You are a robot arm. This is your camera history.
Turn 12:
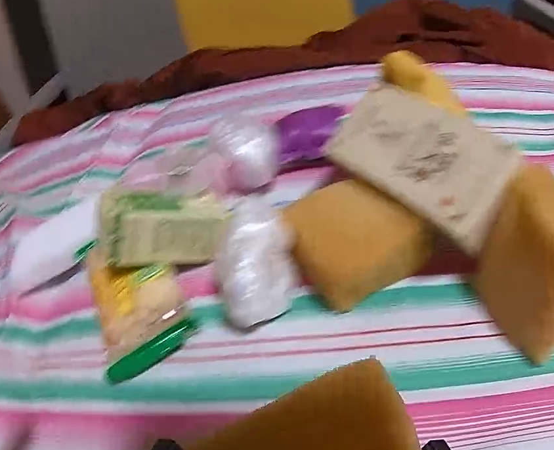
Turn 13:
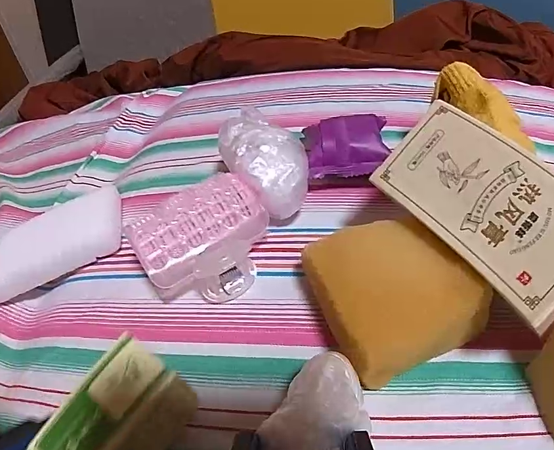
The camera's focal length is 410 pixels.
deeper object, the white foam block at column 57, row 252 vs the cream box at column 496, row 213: The white foam block.
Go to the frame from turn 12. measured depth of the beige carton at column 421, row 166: 18 centimetres.
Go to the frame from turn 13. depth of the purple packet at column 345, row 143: 22 centimetres.
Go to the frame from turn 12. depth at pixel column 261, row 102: 38 centimetres.
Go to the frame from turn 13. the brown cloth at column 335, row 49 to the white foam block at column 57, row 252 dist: 33 centimetres.
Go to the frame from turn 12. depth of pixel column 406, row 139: 19 centimetres.
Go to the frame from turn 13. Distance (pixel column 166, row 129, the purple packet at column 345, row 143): 17 centimetres.
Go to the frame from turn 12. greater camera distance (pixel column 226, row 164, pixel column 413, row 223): Pixel column 226, row 164.
